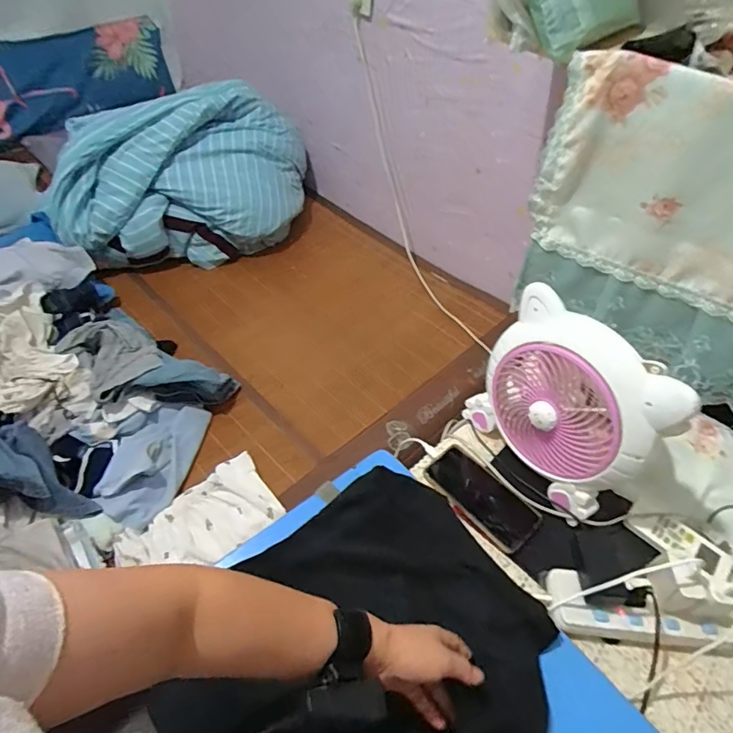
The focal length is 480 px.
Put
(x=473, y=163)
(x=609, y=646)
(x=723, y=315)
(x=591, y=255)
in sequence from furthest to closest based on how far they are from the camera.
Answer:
(x=473, y=163), (x=591, y=255), (x=723, y=315), (x=609, y=646)

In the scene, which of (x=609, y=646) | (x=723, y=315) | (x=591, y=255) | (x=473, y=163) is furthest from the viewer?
(x=473, y=163)

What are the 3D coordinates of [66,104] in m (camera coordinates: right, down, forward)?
(-0.976, -0.852, 1.572)

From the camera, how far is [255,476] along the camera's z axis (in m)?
0.99

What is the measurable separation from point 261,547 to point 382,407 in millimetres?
620

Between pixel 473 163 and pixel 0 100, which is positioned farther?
pixel 0 100

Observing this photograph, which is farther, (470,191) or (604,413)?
(470,191)

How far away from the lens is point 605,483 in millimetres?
614

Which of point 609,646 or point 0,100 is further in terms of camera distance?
point 0,100

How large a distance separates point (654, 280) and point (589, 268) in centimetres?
9.3

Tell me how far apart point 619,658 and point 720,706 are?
0.11 metres

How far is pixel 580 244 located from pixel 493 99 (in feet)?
1.86

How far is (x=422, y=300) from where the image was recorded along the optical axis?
4.612 feet

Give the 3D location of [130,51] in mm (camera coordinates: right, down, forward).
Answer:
(-914, -1219, 1873)

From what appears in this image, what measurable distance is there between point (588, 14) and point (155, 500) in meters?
1.09

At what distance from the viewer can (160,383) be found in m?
1.05

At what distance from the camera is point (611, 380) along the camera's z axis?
56.7cm

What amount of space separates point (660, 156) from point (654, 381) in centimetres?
31.3

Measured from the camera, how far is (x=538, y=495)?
0.69m

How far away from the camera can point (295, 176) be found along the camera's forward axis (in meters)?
1.53

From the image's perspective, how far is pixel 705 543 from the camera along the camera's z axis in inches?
25.39

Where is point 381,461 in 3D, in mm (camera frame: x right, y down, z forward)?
(22, 135, 682)

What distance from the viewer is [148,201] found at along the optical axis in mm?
1315
